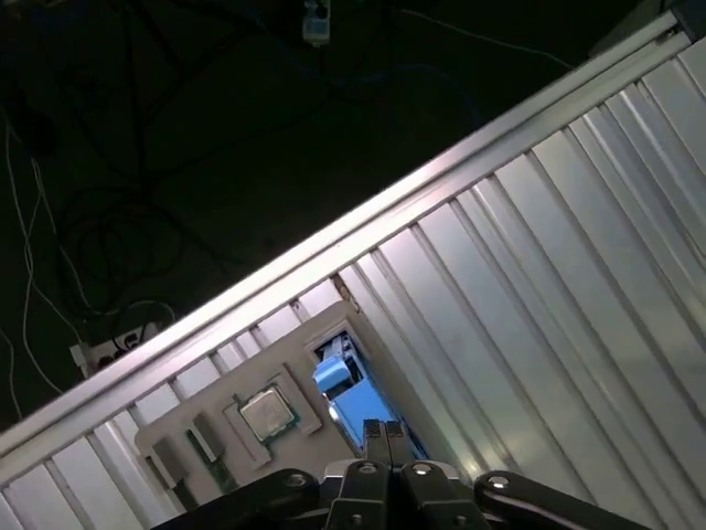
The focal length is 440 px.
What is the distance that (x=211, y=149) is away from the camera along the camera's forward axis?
1.190 metres

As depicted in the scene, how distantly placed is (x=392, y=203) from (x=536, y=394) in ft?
0.668

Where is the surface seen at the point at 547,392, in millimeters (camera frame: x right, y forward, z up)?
(166, 370, -104)

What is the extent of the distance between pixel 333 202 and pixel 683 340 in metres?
0.929

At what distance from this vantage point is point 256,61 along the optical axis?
3.925 feet

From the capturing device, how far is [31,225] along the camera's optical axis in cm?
118.1

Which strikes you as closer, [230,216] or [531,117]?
[531,117]

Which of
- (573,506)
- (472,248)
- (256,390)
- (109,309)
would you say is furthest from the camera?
(109,309)

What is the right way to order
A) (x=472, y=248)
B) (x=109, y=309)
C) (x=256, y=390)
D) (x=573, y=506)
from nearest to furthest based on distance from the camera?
(x=573, y=506)
(x=256, y=390)
(x=472, y=248)
(x=109, y=309)

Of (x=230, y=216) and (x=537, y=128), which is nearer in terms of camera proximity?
(x=537, y=128)

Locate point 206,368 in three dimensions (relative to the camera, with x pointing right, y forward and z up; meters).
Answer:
(-0.121, 0.359, -0.080)

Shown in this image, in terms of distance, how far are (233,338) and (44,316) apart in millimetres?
1105

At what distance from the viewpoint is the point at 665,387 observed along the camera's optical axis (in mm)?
374

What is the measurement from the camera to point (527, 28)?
125.4 cm

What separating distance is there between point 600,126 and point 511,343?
0.207 metres

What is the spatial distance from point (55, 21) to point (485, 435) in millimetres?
1471

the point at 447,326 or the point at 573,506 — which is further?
the point at 447,326

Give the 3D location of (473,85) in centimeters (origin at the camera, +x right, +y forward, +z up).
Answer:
(34.5, 123.8, 52.8)

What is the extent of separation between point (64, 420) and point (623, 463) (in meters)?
0.472

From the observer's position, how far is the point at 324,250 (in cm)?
36.8

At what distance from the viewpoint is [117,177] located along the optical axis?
3.874 feet

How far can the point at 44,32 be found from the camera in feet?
3.850

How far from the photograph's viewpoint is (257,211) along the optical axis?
3.912ft
